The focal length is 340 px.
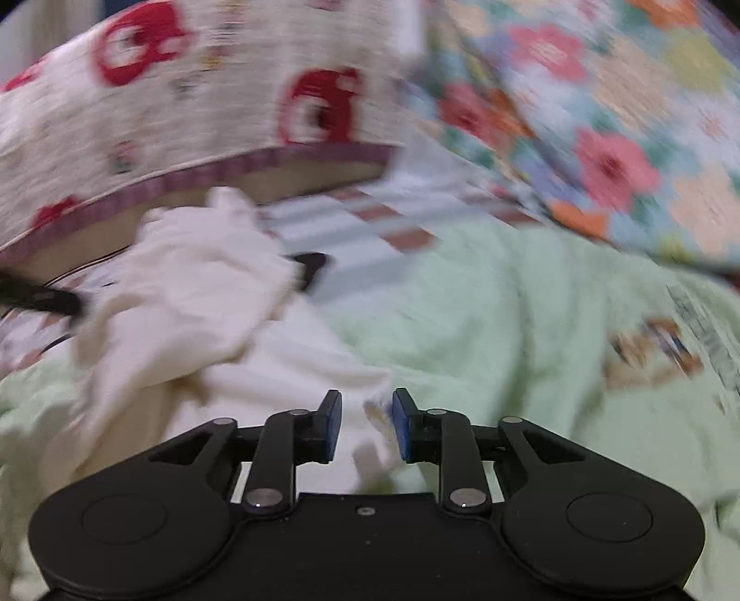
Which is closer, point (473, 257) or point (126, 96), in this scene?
point (473, 257)

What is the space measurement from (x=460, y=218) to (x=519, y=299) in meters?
0.352

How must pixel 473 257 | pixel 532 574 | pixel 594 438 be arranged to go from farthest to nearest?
1. pixel 473 257
2. pixel 594 438
3. pixel 532 574

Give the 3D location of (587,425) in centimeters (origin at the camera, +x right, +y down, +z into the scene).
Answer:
(17.2, 8.1, 21.9)

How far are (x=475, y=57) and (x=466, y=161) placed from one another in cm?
27.0

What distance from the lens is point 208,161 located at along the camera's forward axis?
60.9 centimetres

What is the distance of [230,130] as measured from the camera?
593 millimetres

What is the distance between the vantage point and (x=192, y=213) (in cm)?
57.7

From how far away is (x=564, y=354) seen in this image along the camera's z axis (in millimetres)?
259

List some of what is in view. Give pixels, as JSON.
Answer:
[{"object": "white garment", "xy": [199, 296]}]

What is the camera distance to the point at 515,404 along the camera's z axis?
24.2 centimetres

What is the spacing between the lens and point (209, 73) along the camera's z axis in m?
0.511

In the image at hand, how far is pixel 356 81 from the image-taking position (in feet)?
2.034

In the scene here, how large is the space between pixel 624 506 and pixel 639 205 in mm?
527

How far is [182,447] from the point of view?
7.6 cm

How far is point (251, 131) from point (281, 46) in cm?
19.8

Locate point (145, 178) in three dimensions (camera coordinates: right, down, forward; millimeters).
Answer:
(-455, -296, 574)

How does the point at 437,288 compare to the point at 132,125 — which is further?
the point at 132,125
